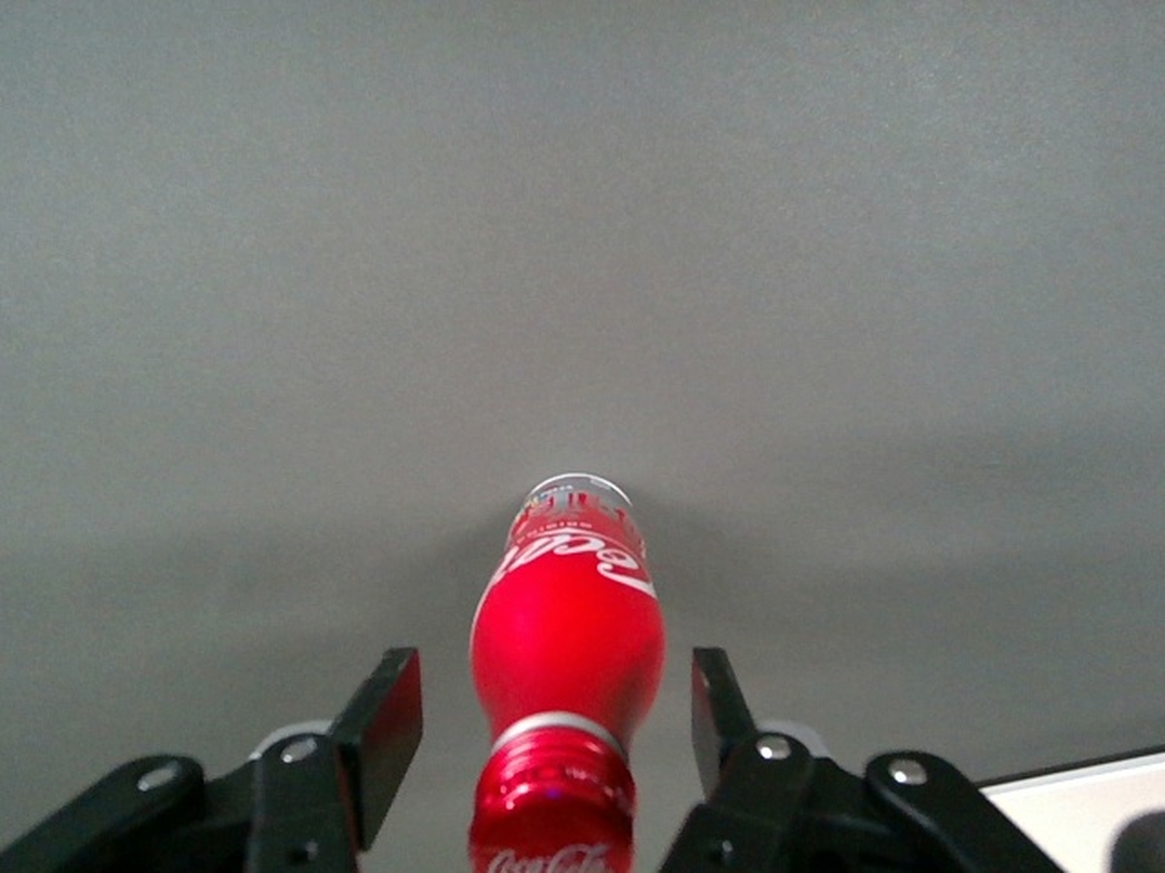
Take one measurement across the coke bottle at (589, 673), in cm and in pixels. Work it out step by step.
Real size: about 4.5 cm
Edge pixels: (472, 672), (661, 674)
Size in pixels = sqrt((661 - 472)^2 + (674 - 672)^2) = 189 px
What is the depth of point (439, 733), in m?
0.30
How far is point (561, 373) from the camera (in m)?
0.28
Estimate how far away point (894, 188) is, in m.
0.28
